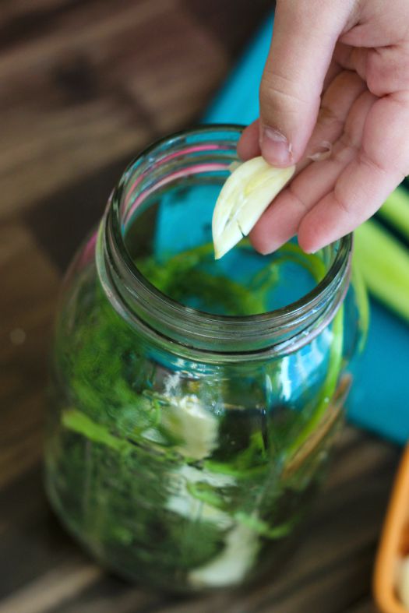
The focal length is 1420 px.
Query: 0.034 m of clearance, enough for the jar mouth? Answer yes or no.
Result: No
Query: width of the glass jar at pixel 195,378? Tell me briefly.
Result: It measures about 0.096 m.
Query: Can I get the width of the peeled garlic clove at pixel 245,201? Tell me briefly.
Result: 0.014 m
